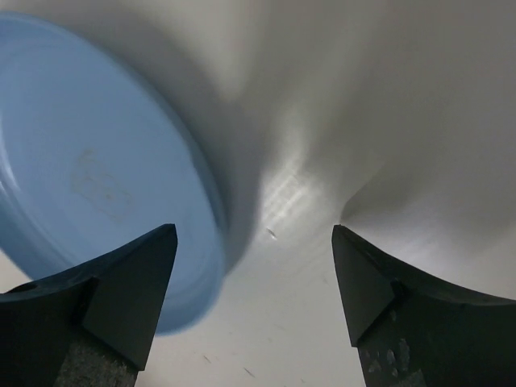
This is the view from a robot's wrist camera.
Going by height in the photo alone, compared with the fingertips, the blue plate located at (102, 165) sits higher.
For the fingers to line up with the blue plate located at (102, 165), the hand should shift 87 mm left.
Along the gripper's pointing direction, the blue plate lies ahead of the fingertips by 45 mm.
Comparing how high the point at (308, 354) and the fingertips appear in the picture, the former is lower.
